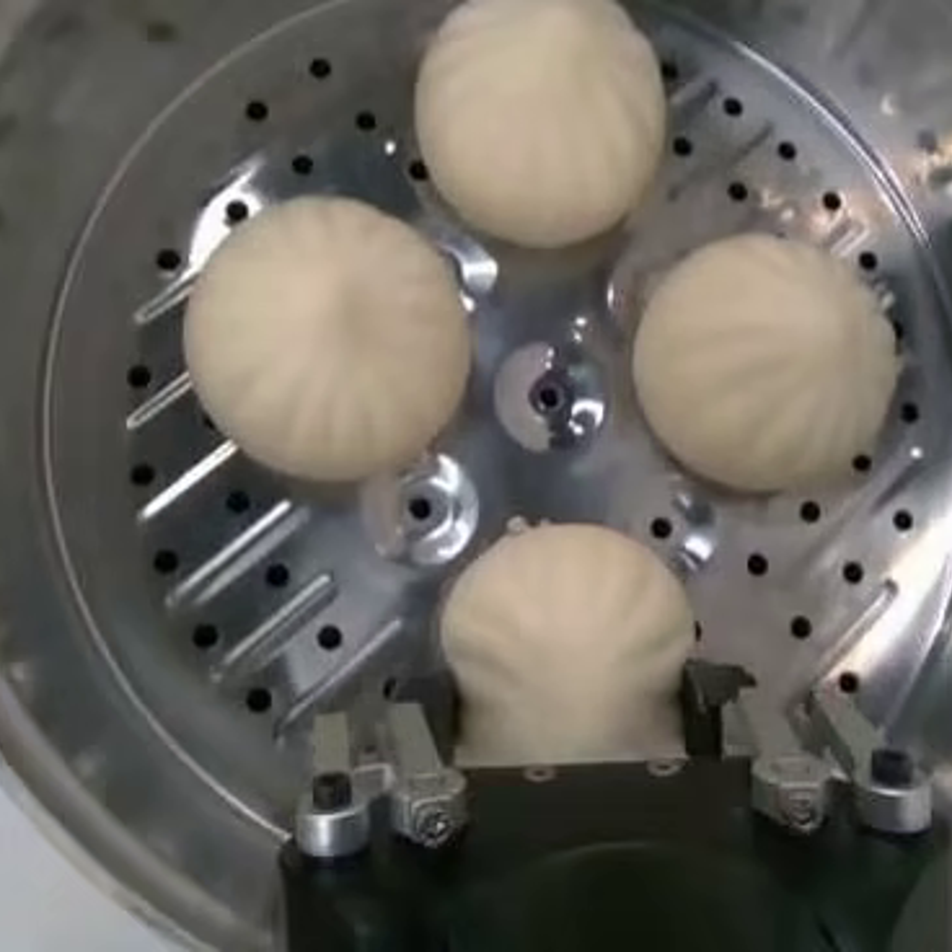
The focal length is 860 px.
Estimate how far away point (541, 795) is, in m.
0.16
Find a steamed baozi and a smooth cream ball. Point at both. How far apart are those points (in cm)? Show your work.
Steamed baozi: at (764, 337), depth ~ 21.7 cm
Smooth cream ball: at (539, 84), depth ~ 20.6 cm
Difference in the image plane ~ 8.3 cm
Depth difference = 21.7 - 20.6 = 1.1 cm
Distance = sqrt(difference in the image plane**2 + depth difference**2) = sqrt(8.3**2 + 1.1**2) = 8.4 cm
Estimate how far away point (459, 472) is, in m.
0.25
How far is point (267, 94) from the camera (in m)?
0.24
